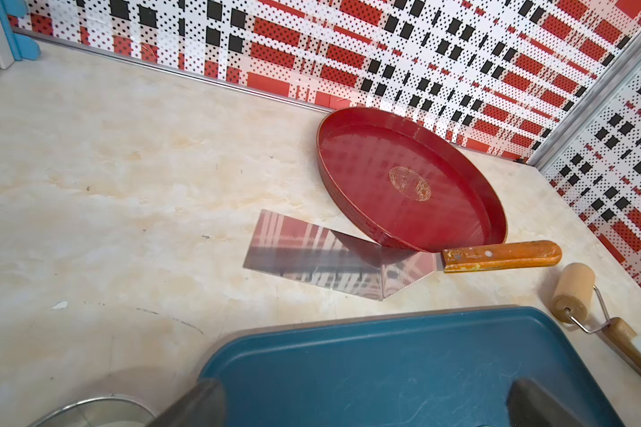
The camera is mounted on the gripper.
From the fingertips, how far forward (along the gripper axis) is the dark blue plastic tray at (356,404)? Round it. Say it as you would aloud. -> three inches
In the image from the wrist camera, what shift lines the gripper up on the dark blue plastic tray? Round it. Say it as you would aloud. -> left zero inches, then down five inches
